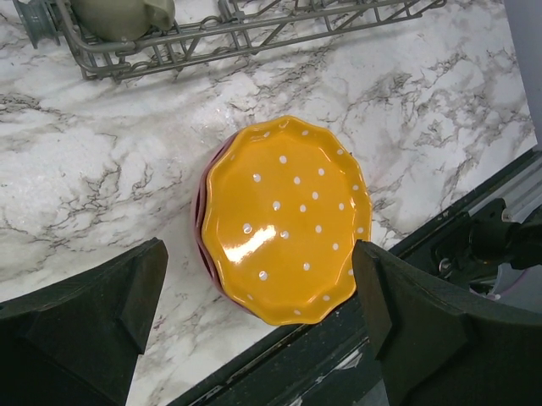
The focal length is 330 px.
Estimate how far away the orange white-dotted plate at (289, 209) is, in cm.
30.8
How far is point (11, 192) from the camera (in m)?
0.263
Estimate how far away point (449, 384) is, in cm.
7.3
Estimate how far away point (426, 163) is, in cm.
49.1
